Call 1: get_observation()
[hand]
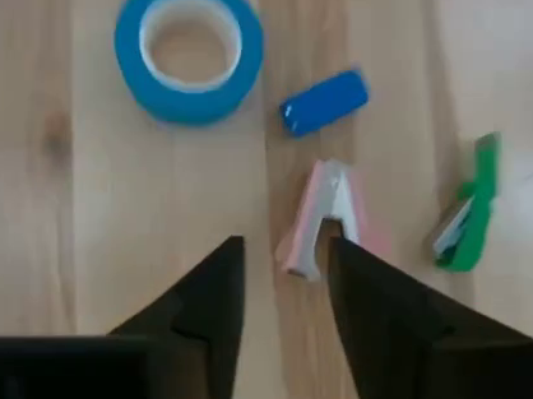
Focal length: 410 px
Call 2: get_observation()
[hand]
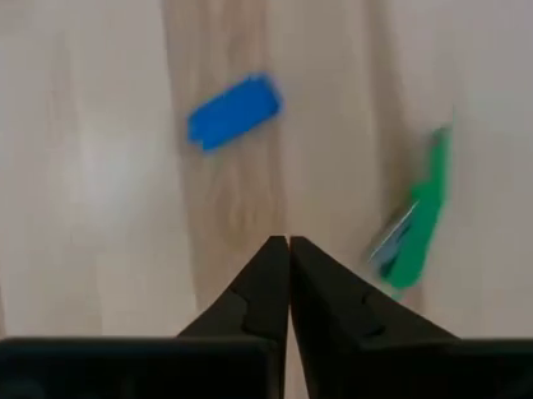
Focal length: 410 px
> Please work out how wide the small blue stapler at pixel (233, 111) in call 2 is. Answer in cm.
2 cm
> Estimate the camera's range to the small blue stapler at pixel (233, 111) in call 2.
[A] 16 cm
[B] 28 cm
A
